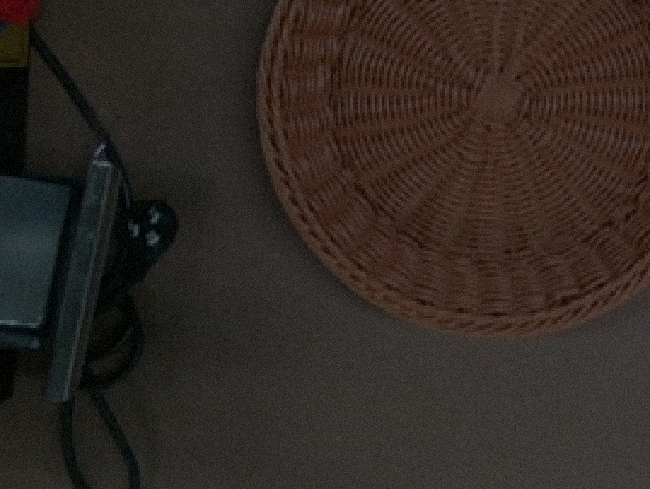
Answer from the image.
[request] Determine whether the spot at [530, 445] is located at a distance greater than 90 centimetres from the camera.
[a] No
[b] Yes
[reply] [a]
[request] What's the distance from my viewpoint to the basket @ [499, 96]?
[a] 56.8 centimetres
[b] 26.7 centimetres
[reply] [a]
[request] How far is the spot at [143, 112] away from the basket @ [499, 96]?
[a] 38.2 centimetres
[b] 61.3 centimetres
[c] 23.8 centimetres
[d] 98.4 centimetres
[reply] [c]
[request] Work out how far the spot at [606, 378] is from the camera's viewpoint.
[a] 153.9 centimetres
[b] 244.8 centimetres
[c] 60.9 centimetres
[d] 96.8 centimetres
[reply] [c]
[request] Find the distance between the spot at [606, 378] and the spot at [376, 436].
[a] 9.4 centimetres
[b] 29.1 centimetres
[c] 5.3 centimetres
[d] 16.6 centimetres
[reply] [d]
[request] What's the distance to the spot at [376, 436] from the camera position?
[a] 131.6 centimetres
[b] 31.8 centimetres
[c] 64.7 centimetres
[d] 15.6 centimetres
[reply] [c]
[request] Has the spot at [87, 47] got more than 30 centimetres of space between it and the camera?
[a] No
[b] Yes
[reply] [b]
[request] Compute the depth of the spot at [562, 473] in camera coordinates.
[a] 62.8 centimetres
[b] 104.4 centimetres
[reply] [a]
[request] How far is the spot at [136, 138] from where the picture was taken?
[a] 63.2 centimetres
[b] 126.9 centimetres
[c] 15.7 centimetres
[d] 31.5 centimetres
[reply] [a]
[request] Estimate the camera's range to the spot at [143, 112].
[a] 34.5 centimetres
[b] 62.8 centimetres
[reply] [b]
